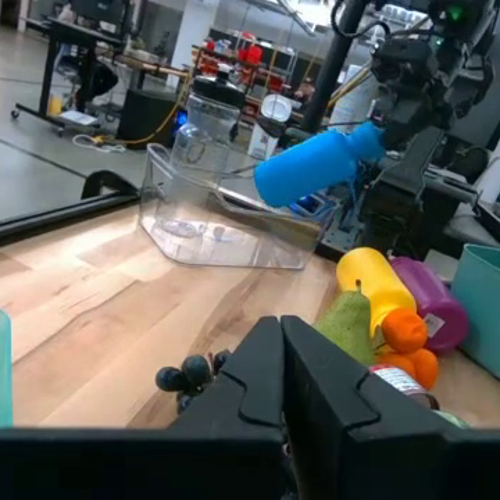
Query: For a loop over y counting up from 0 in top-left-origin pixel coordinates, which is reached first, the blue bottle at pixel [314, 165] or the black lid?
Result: The black lid.
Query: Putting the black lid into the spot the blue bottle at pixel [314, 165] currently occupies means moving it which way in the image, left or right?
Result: Right.
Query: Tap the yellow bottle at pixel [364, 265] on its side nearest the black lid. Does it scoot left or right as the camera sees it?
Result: Right.
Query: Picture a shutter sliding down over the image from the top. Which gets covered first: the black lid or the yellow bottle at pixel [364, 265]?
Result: The black lid.
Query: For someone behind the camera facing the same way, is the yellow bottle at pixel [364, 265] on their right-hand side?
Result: Yes.
